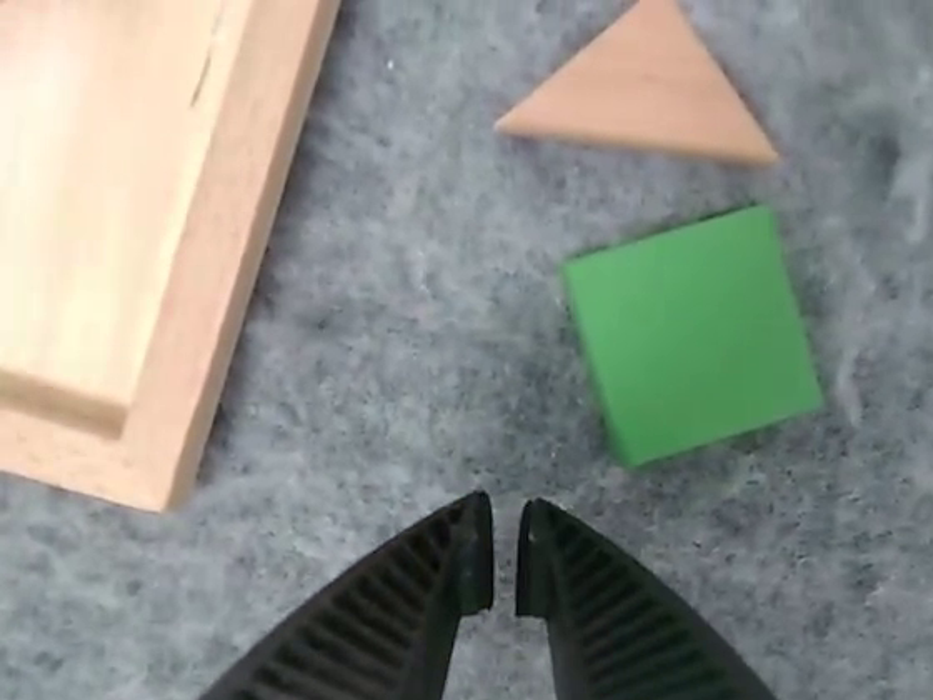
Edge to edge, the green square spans 4 cm.
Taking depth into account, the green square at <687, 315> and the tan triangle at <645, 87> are 4 cm apart.
